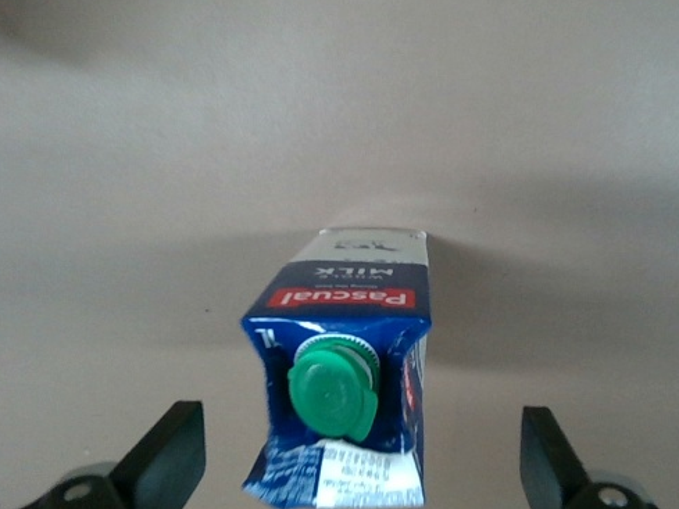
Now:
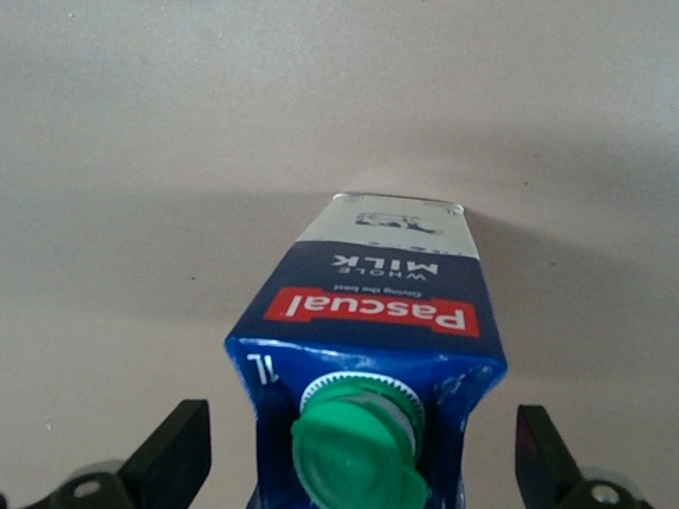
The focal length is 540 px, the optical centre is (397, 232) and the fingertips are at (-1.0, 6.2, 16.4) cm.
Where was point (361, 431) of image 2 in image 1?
[334, 368]
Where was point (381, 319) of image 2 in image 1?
[347, 302]
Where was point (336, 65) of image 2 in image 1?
[314, 128]
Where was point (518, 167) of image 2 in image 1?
[468, 196]
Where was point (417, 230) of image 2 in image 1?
[381, 249]
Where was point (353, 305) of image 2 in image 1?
[328, 295]
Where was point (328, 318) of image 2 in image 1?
[310, 303]
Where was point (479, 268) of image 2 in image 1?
[426, 270]
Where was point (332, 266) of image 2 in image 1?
[314, 275]
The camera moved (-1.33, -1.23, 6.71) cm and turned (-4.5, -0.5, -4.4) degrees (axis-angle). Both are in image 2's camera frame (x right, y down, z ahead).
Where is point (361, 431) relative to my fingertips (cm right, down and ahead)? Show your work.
Same point in image 1: (334, 368)
Lens distortion: small
With the camera's turn undone = (334, 368) rotated by (4.5, 0.5, 4.4) degrees = (331, 319)
Parallax in y = 319 - 431 = -112 px
Pixels from centre = 319 - 232 = 87 px
Depth = (focal length * move down - pixels from centre * move ahead) / parallax = (540 * (-1.23) - 87 * 6.71) / (-112) = (-664.2 - 583.77) / (-112) = -1247.97 / (-112) = 11.1 cm
Right of the camera = (x - centre x) * depth / focal length = (361 - 397) * 11.1 / 540 = -0.7 cm
Down from the camera = (y - centre y) * depth / focal length = (431 - 232) * 11.1 / 540 = 4.1 cm
From the fingertips = (right, down, depth) - fingertips = (-0.7, 4.1, 11.1) - (-1.0, 6.2, 16.4) = (0.3, -2.1, -5.3) cm
Between the fingers? no
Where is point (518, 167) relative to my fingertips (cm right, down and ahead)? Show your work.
Same point in image 1: (468, 196)
Lens distortion: small
With the camera's turn undone = (468, 196) rotated by (4.5, 0.5, 4.4) degrees = (478, 159)
Parallax in x = 478 - 518 = -40 px
Pixels from centre = 478 - 397 = 81 px
Depth = (focal length * move right - pixels from centre * move ahead) / parallax = (540 * (-1.33) - 81 * 6.71) / (-40) = (-718.2 - 543.51) / (-40) = -1261.71 / (-40) = 31.5 cm
Right of the camera = (x - centre x) * depth / focal length = (518 - 397) * 31.5 / 540 = 7.1 cm
Down from the camera = (y - centre y) * depth / focal length = (167 - 232) * 31.5 / 540 = -3.8 cm
From the fingertips = (right, down, depth) - fingertips = (7.1, -3.8, 31.5) - (-1.0, 6.2, 16.4) = (8.1, -10.0, 15.1) cm
Between the fingers? no
